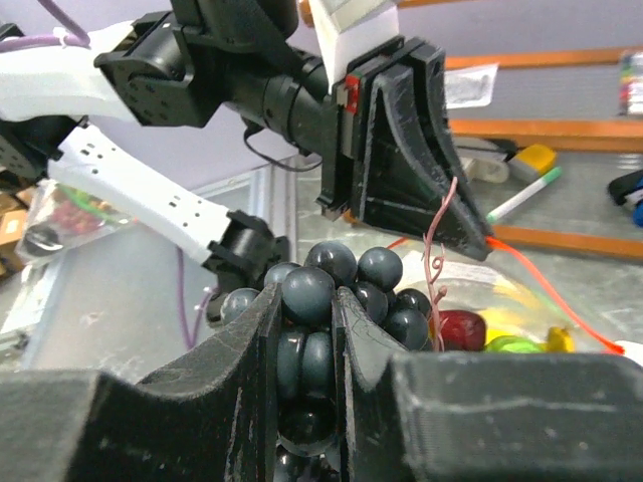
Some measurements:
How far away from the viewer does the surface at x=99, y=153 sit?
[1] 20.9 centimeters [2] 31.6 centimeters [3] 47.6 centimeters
3
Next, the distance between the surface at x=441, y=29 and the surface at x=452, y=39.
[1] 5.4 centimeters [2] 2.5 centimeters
2
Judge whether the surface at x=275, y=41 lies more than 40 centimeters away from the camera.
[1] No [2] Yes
1
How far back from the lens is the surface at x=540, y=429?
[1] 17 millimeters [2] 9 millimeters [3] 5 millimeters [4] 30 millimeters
4
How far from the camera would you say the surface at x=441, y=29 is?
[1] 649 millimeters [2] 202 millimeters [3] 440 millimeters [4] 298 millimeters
1
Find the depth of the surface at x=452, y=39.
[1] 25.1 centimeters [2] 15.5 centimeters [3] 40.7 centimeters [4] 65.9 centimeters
4
